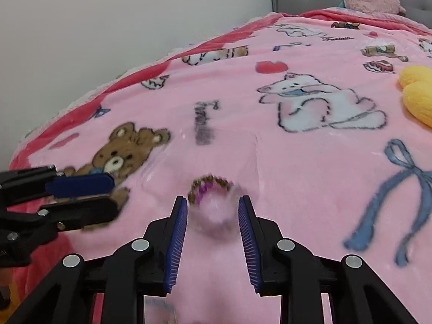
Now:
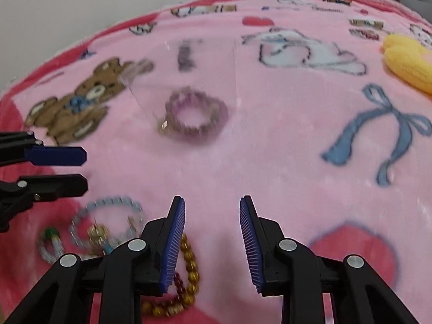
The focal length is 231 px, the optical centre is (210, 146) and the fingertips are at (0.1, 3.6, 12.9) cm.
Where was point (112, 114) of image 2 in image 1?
[134, 200]
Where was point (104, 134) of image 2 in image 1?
[128, 224]
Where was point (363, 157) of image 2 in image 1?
[384, 237]
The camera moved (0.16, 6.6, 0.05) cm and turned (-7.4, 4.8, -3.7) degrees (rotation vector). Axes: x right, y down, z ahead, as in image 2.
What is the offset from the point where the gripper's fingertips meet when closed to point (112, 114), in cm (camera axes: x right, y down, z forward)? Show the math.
In image 1: (134, 200)
Lens distortion: too large to triangulate
Depth ≈ 27.4 cm
Right of the camera ≈ -12.5 cm
Down from the camera ≈ -4.1 cm
Offset = (right, down, depth) - fingertips = (-12.5, -4.1, 27.4) - (0.1, 3.6, 12.9) = (-12.6, -7.7, 14.5) cm
Between the fingers? no
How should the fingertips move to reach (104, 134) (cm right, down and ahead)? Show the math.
In image 1: (128, 224)
Lens distortion: too large to triangulate
Depth ≈ 24.8 cm
Right of the camera ≈ -12.4 cm
Down from the camera ≈ -1.4 cm
Offset = (right, down, depth) - fingertips = (-12.4, -1.4, 24.8) - (0.1, 3.6, 12.9) = (-12.5, -5.0, 11.9) cm
Between the fingers? no
